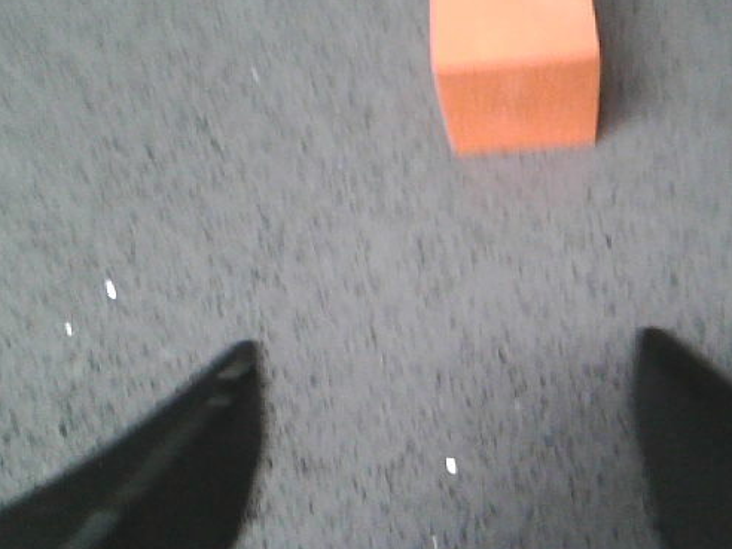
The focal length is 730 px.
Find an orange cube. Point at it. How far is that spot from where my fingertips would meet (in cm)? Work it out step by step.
Where the fingertips would meet: pixel (464, 390), depth ~ 11.7 cm
Orange cube: pixel (515, 43), depth ~ 25.5 cm
Forward = object depth - fingertip depth = 25.5 - 11.7 = 13.8 cm
Right of the fingertips ~ 2.1 cm
Down from the fingertips ~ -8.3 cm
Straight-line distance = sqrt(forward**2 + right**2 + down**2) = sqrt(13.8**2 + 2.1**2 + (-8.3)**2) = 16.2 cm
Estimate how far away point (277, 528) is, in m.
0.248
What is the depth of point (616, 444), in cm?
24.7
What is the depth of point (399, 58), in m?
0.338
